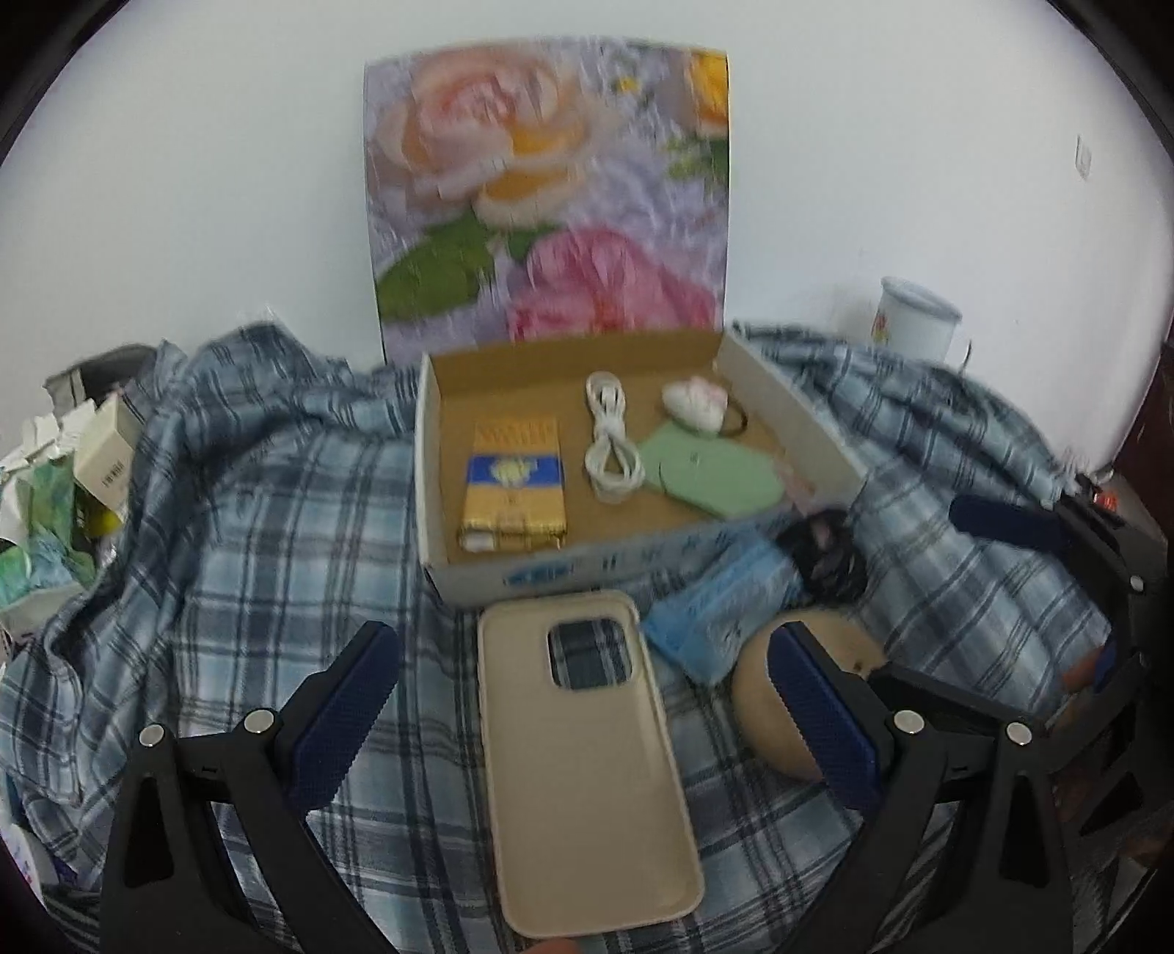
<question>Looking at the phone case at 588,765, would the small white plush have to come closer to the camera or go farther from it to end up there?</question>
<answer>Closer.</answer>
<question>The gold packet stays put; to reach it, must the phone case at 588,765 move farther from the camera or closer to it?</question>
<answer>Farther.</answer>
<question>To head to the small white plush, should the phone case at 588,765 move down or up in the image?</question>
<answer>Up.</answer>
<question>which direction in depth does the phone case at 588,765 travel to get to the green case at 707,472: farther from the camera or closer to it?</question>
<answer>Farther.</answer>
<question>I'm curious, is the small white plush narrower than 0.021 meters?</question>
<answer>No.</answer>
